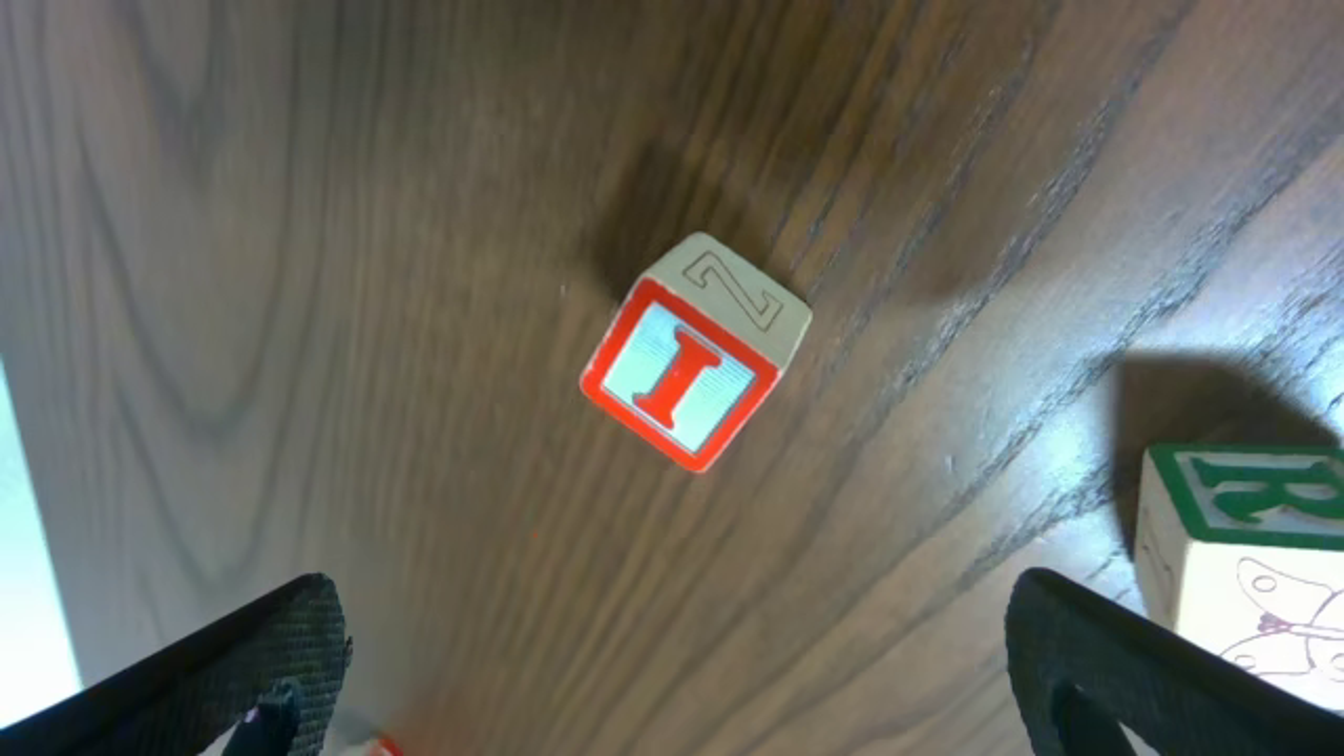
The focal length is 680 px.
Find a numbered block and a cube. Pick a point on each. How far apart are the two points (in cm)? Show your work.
Numbered block: at (698, 347), depth ≈ 11.6 cm
Cube: at (1240, 538), depth ≈ 10.0 cm
Offset in the image plane ≈ 8.5 cm
Depth offset = 11.6 − 10.0 = 1.6 cm
Straight-line distance = √(offset in the image plane² + depth offset²) = √(8.5² + 1.6²) = 8.6 cm
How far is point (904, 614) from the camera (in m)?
0.164
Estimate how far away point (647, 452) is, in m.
0.171
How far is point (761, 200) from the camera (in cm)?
13.4
